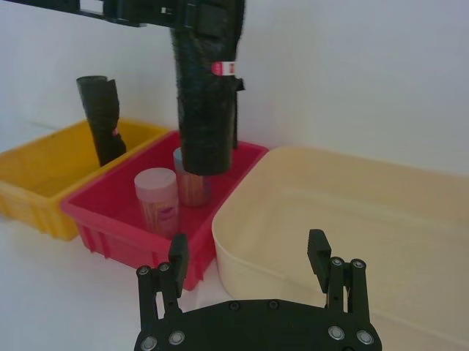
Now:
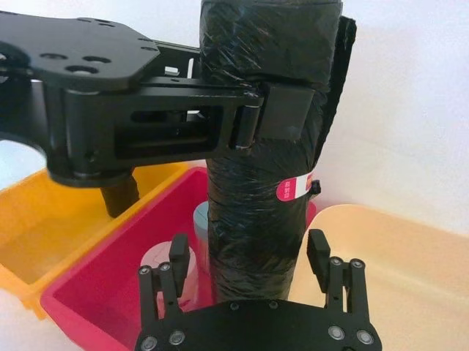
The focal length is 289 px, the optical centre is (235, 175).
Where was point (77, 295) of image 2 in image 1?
[85, 209]
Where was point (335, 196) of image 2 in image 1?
[283, 144]
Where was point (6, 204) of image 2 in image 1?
[15, 162]
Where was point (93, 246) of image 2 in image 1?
[95, 176]
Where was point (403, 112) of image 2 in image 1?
[319, 69]
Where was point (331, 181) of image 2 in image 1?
[278, 132]
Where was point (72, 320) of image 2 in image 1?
[86, 212]
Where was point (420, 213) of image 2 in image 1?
[342, 148]
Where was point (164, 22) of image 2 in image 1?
hidden
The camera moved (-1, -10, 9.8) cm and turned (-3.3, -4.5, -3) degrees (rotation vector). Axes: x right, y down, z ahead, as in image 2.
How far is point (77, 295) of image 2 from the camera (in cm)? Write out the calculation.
Match in image 1: (85, 209)
Lens distortion: small
Corrected for the turn = (85, 209) rotated by (3.3, 4.5, 3) degrees = (112, 184)
Shift in y = 184 - 295 = -111 px
Pixels from centre = 184 - 175 = 9 px
Depth = (focal length × move down - pixels from centre × move ahead) / shift = (289 × (-10) - 9 × 9.8) / (-111) = (-2890 - 88.2) / (-111) = -2978.2 / (-111) = 26.8 cm
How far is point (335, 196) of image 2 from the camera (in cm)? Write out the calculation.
Match in image 1: (283, 144)
Lens distortion: small
Corrected for the turn = (283, 144) rotated by (3.3, 4.5, 3) degrees = (309, 130)
Shift in y = 130 - 196 = -66 px
Pixels from centre = 130 - 175 = -45 px
Depth = (focal length × move down - pixels from centre × move ahead) / shift = (289 × (-10) - (-45) × 9.8) / (-66) = (-2890 - (-441)) / (-66) = -2449 / (-66) = 37.1 cm
